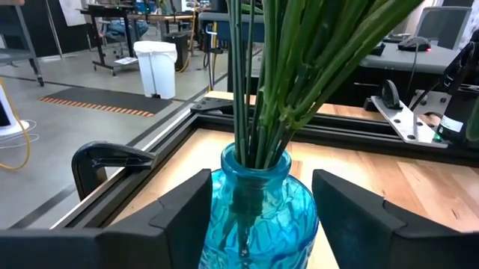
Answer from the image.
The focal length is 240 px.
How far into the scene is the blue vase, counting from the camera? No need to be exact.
10 centimeters.

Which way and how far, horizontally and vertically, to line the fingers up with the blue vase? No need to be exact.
Go 0 centimeters to the left and 1 centimeter down.

